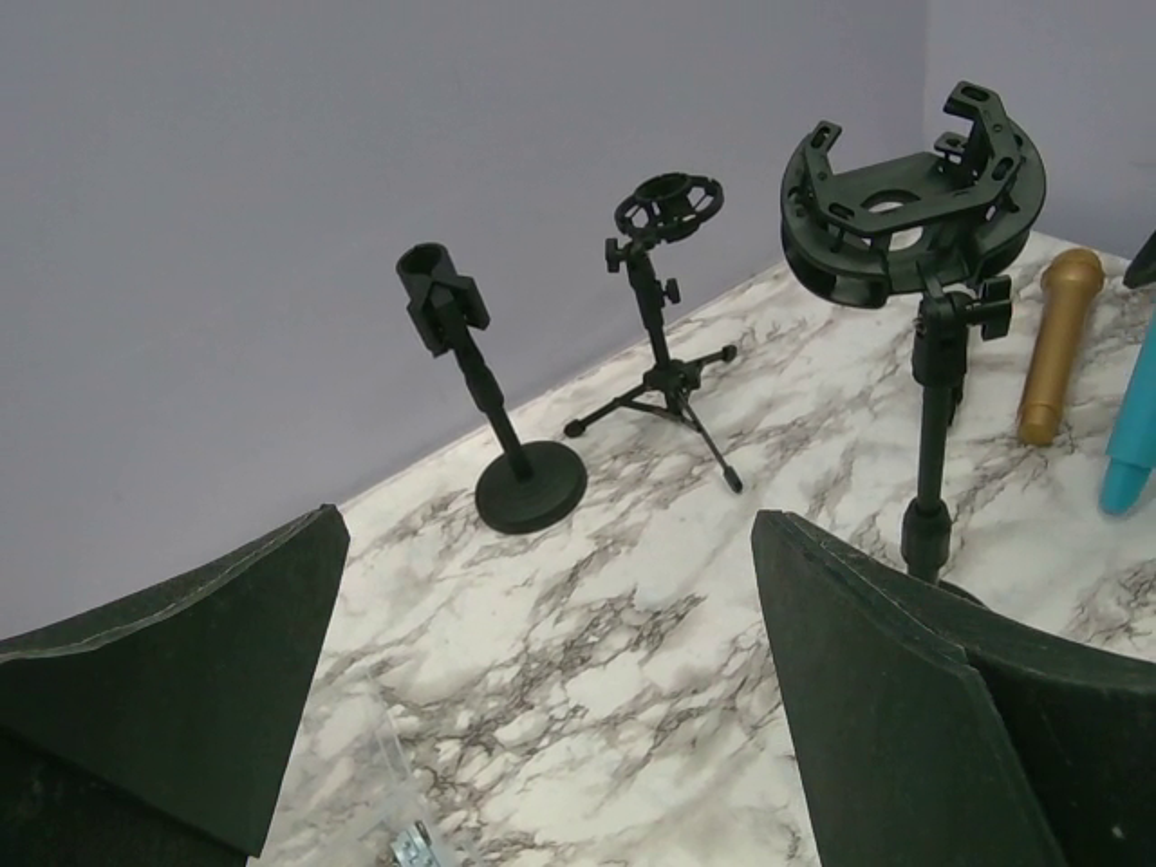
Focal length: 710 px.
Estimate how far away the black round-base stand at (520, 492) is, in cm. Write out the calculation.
Actual size ≈ 10.6 cm
Edges: (477, 511), (582, 466)
Apparent size = √((582 - 477)² + (511 - 466)²) = 114 px
Distance = focal length · actual size / apparent size = 710 · 10.6 / 114 = 66.0 cm
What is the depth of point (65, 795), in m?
0.071
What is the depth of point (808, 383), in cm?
68.5
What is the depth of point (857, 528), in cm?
55.0
